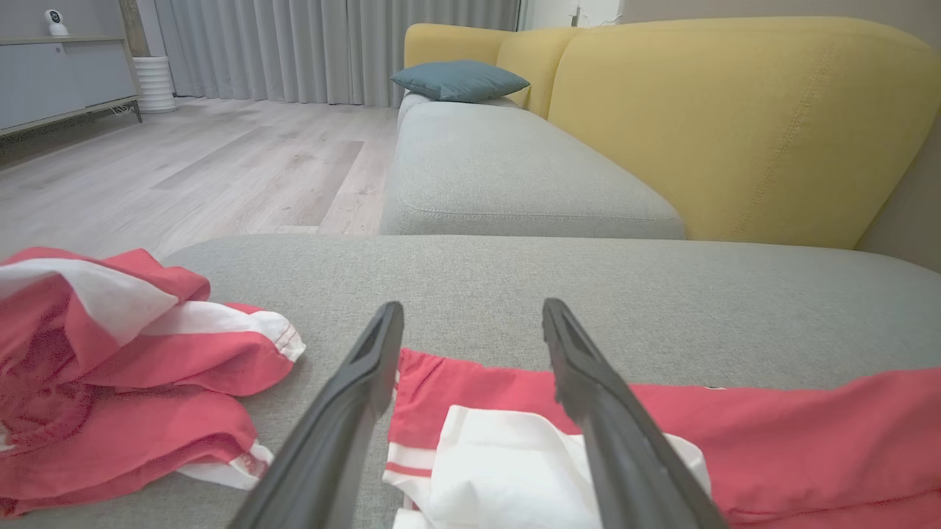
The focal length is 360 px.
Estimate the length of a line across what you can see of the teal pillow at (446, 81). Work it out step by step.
Physical span ≈ 63.6 cm
Edges: (392, 81), (526, 81)
Span in the image = 526 - 392 = 134 px
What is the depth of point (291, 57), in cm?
309.8
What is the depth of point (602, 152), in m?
1.057
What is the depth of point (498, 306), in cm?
30.2
